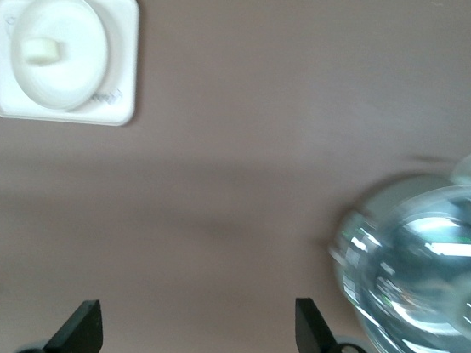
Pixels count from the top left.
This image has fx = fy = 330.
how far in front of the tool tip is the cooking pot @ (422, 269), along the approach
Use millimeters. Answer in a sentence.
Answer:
The gripper's remaining advance to be level with the cooking pot @ (422, 269) is 269 mm.
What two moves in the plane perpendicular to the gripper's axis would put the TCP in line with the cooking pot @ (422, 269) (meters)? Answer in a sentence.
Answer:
Move the gripper 0.29 m to the right and 0.09 m down.
